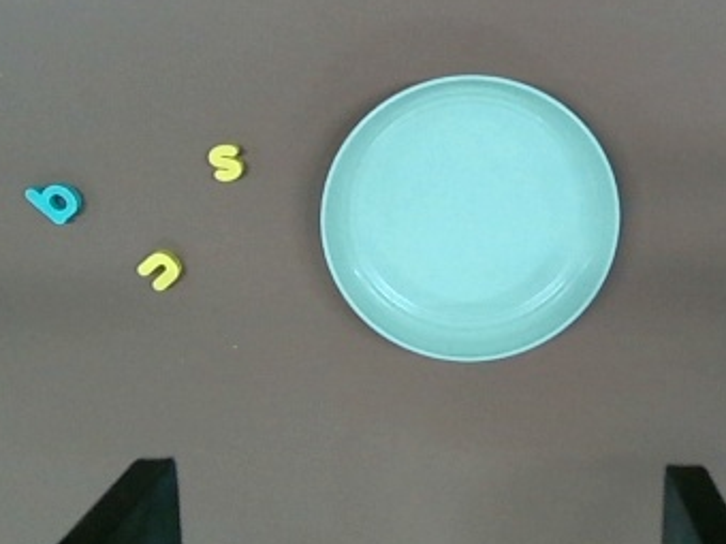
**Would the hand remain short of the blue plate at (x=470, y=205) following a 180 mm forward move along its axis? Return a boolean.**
true

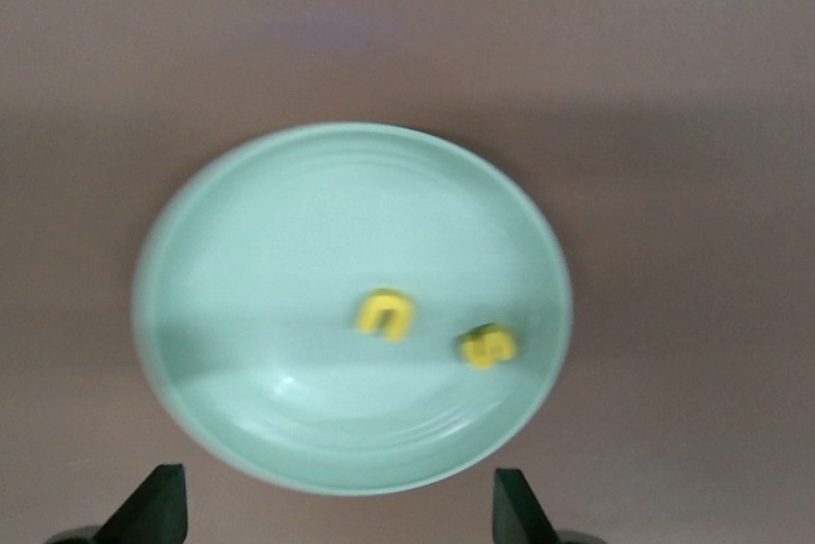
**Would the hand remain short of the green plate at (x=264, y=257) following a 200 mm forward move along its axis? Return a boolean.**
false

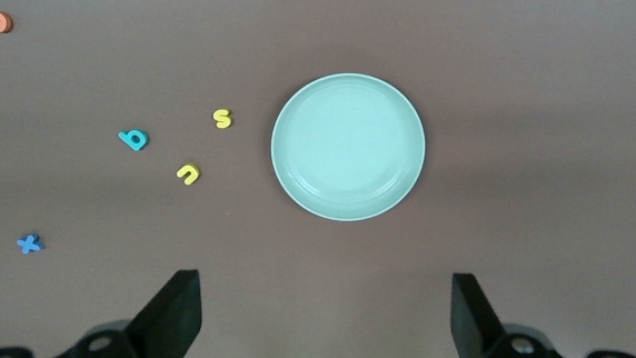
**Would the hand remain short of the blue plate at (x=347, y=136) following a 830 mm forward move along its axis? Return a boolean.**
false

